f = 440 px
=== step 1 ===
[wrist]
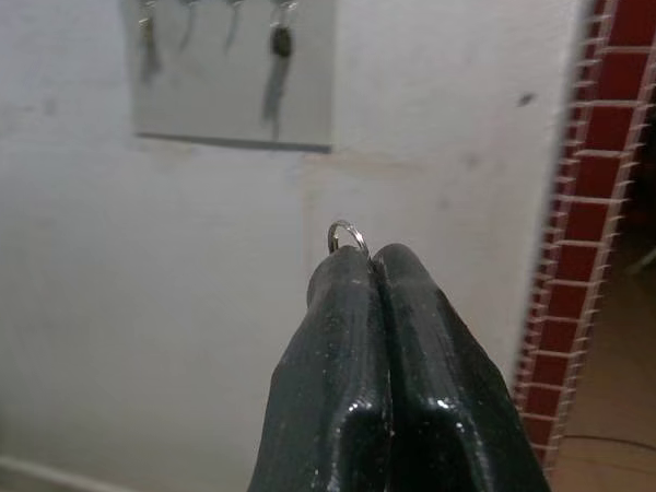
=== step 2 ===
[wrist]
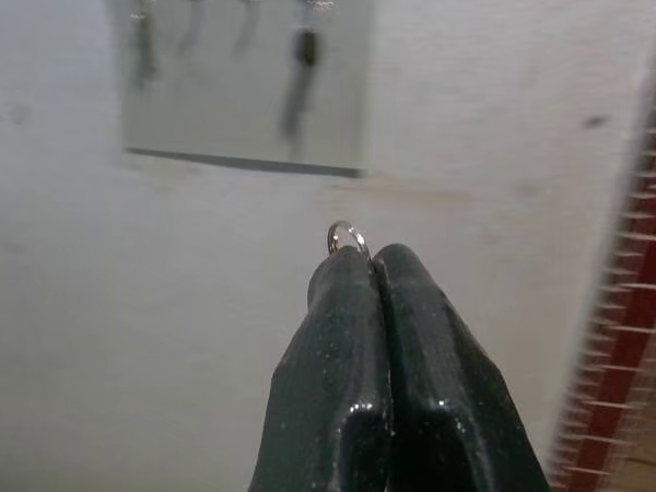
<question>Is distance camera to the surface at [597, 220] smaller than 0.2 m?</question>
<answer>No</answer>
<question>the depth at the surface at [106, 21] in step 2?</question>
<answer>0.445 m</answer>
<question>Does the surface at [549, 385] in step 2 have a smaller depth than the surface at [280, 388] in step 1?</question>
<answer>No</answer>
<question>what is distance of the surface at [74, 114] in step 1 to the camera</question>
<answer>0.617 m</answer>
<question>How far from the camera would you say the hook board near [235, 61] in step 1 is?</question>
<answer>0.519 m</answer>
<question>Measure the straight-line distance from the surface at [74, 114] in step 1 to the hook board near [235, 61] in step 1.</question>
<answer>0.266 m</answer>
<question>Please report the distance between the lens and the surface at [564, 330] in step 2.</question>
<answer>0.435 m</answer>
